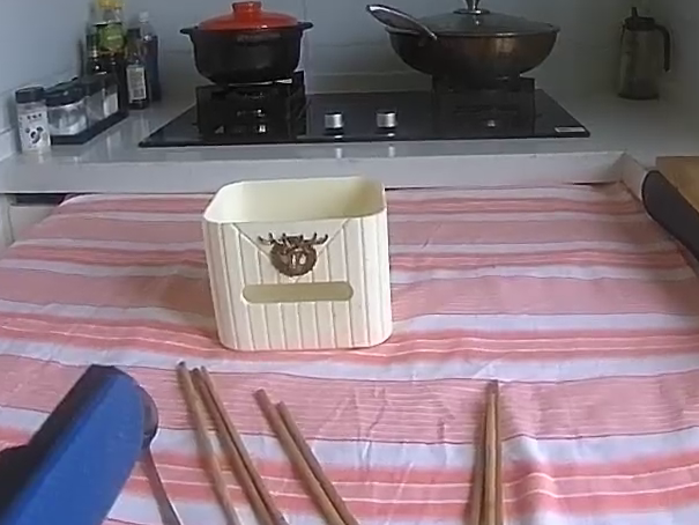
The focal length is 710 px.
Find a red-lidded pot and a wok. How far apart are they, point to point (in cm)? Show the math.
Red-lidded pot: pixel (246, 43), depth: about 123.9 cm
Wok: pixel (474, 43), depth: about 119.4 cm
Offset in the image plane: about 40.6 cm
Depth offset = 123.9 - 119.4 = 4.5 cm
Total distance = sqrt(offset in the image plane^2 + depth offset^2) = sqrt(40.6^2 + 4.5^2) = 40.8 cm
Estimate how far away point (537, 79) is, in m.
1.620
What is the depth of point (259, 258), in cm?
59.4
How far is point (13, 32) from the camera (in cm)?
110.5
